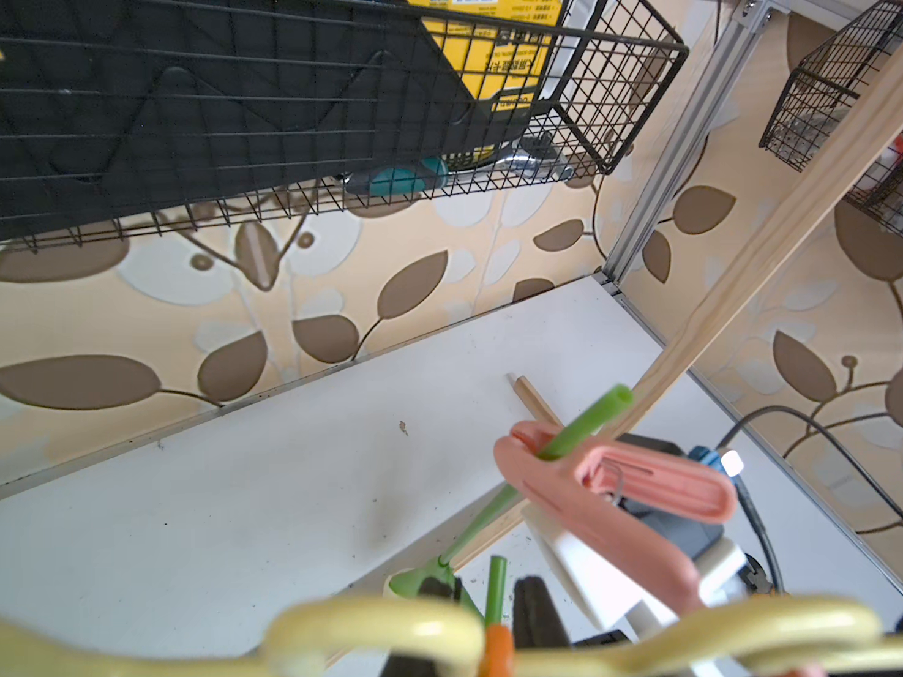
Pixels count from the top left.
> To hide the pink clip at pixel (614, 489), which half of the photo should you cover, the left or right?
right
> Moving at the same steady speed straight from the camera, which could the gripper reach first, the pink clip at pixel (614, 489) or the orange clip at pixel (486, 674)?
the orange clip
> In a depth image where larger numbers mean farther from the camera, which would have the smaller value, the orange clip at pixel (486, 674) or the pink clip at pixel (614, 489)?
the orange clip
